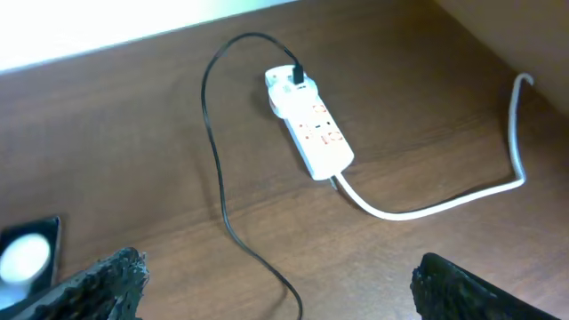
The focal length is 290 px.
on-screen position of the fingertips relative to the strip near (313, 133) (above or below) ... below
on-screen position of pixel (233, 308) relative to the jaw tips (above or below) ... below
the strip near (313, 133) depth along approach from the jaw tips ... 32 cm
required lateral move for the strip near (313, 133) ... right
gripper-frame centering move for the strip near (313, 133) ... 4 cm to the right, 7 cm down
